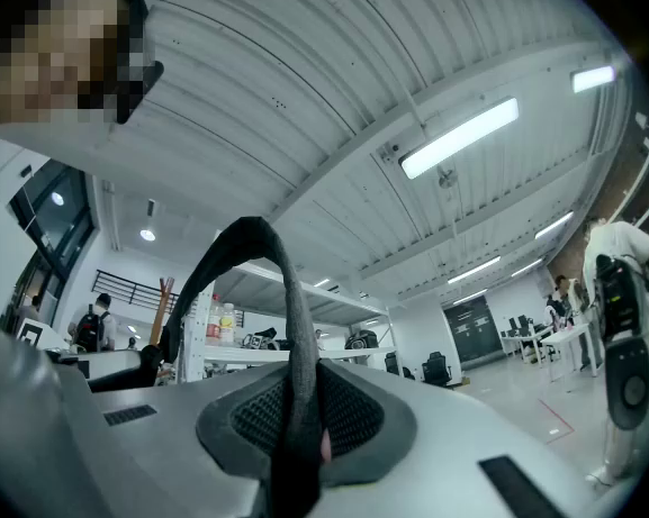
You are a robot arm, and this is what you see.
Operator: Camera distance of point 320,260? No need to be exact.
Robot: roughly 104 in
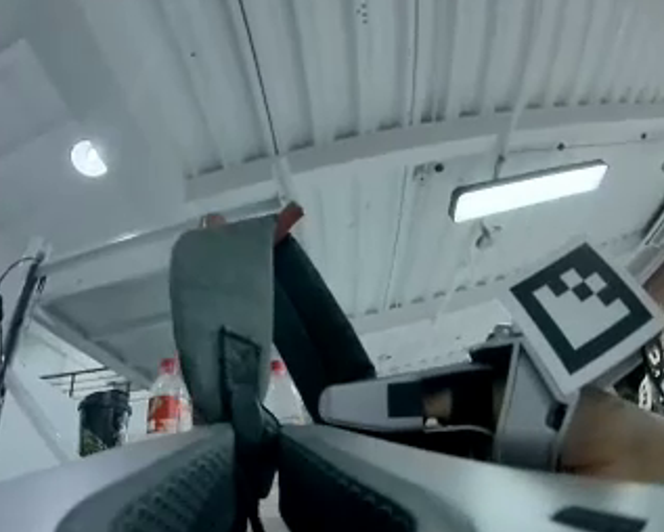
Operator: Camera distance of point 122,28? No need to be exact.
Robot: roughly 34 in
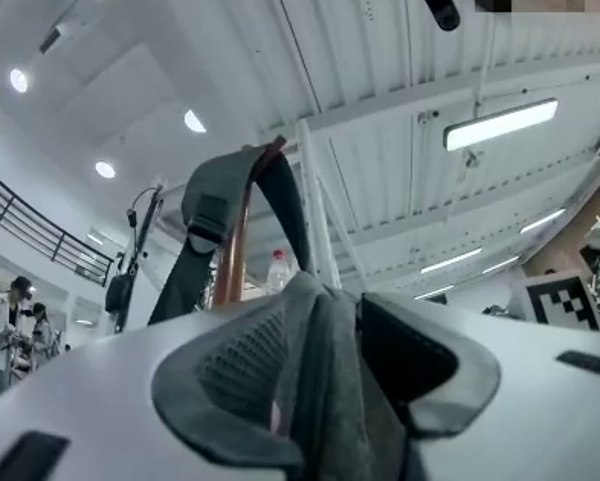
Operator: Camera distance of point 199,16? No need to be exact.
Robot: roughly 33 in
